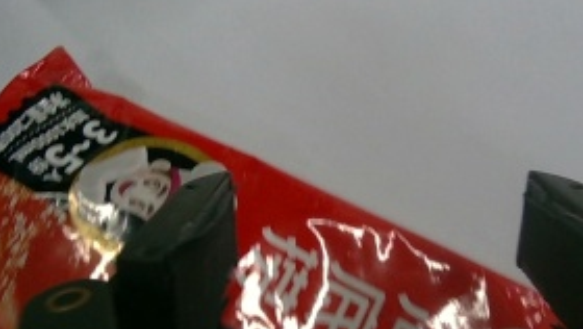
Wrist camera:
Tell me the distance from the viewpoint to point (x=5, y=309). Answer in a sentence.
The distance from the camera to point (x=5, y=309) comes out to 10.9 centimeters.

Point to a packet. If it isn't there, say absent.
(x=338, y=323)

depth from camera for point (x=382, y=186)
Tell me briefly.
The camera is separated from point (x=382, y=186) by 16.2 centimeters.

